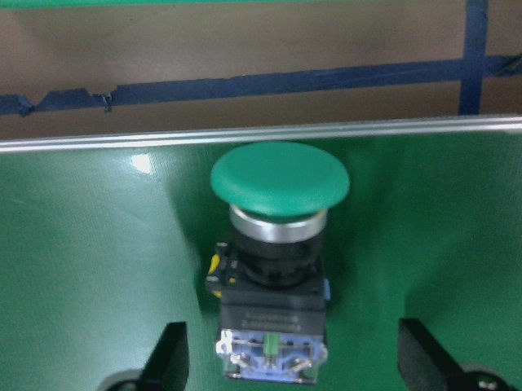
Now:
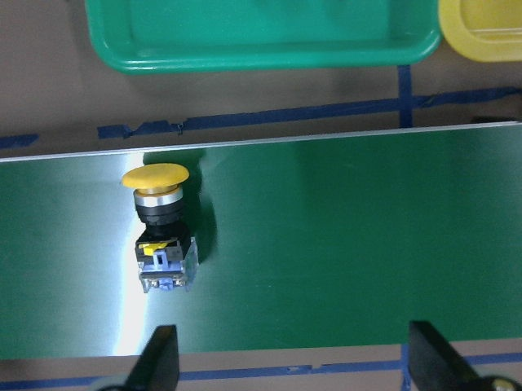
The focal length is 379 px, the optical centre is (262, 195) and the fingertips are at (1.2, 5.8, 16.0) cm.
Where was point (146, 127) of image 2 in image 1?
[53, 99]
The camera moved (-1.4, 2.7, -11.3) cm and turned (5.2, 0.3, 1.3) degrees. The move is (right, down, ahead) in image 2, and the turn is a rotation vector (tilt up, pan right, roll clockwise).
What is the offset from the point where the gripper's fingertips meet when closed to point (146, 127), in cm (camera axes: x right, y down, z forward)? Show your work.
Match in image 1: (53, 99)
Lens distortion: small
Without the rotation = (53, 99) rotated by (-5.2, -0.3, -1.3) degrees = (52, 139)
Parallax in x = 52 - 146 = -94 px
Pixels from centre = 52 - 262 = -210 px
Depth = (focal length * move right - pixels from centre * move ahead) / parallax = (379 * (-1.4) - (-210) * (-11.3)) / (-94) = (-530.6 - 2373) / (-94) = -2903.6 / (-94) = 30.9 cm
Right of the camera = (x - centre x) * depth / focal length = (146 - 262) * 30.9 / 379 = -9.5 cm
Down from the camera = (y - centre y) * depth / focal length = (127 - 195) * 30.9 / 379 = -5.5 cm
Offset = (right, down, depth) - fingertips = (-9.5, -5.5, 30.9) - (1.2, 5.8, 16.0) = (-10.7, -11.3, 14.9) cm
If I closed now, would that point be between the fingertips? no
